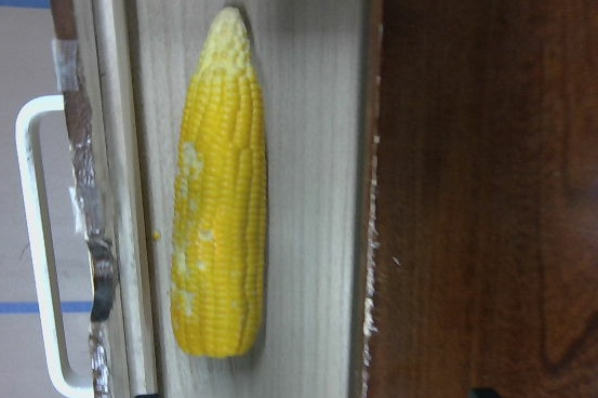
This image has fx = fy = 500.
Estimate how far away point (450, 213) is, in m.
0.24
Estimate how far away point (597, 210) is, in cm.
25.1
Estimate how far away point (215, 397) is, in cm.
29.5
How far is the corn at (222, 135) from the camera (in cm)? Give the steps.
Real span ≈ 17.3 cm
Endpoints: (215, 357), (227, 8)
Span in the image = √((227 − 215)² + (357 − 8)²) = 349 px
Distance = focal length × real span ÷ span in the image = 500 × 17.3 ÷ 349 = 24.8 cm
